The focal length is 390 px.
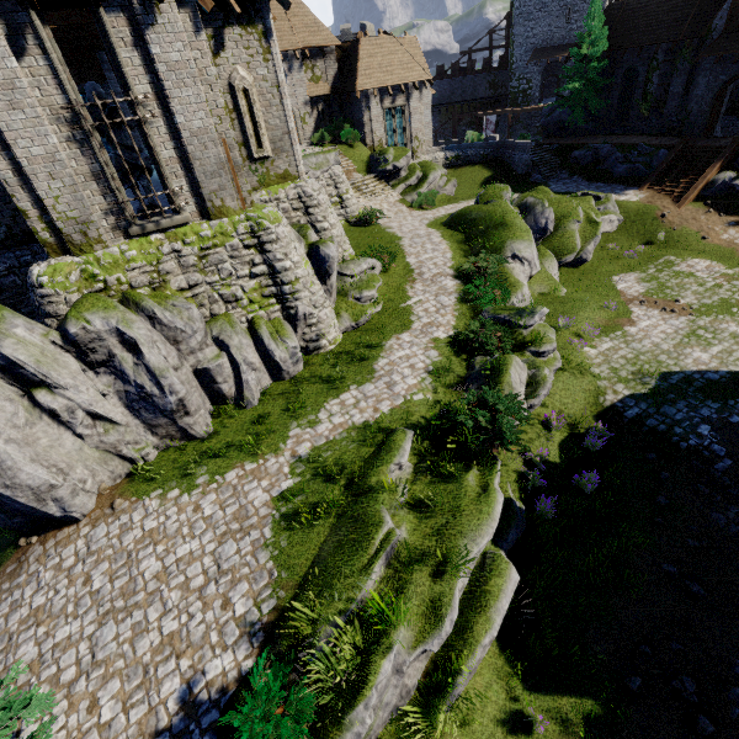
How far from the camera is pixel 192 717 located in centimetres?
710

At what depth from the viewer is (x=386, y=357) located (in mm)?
14113

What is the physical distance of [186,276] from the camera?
12.5 m

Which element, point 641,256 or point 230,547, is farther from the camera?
point 641,256

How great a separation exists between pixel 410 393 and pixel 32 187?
11500mm

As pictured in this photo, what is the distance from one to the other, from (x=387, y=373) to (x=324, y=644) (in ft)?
27.0

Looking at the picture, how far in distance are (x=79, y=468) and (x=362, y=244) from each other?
1667 cm

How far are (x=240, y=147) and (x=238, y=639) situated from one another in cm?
1548

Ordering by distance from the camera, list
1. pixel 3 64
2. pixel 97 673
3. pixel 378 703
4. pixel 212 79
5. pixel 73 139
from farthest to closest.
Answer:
pixel 212 79
pixel 73 139
pixel 3 64
pixel 97 673
pixel 378 703

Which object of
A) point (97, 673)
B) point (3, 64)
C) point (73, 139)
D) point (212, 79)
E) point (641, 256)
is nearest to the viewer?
point (97, 673)

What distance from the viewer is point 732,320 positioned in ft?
54.6

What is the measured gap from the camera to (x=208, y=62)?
10938mm

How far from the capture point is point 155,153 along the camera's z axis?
10994 millimetres

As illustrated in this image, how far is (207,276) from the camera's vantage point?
12.8 m

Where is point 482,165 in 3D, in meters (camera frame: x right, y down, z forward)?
(10.38, -18.69, 36.17)

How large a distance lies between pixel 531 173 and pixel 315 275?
28.2 m

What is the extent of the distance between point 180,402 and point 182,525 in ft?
10.8

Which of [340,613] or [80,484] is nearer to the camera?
[340,613]

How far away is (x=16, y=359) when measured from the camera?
989 cm

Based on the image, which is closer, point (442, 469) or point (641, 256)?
point (442, 469)

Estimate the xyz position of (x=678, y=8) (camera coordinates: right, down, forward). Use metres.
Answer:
(22.92, -26.81, 29.11)

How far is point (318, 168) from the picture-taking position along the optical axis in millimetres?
22947

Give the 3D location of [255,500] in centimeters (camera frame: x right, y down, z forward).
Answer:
(-288, 334, 1003)
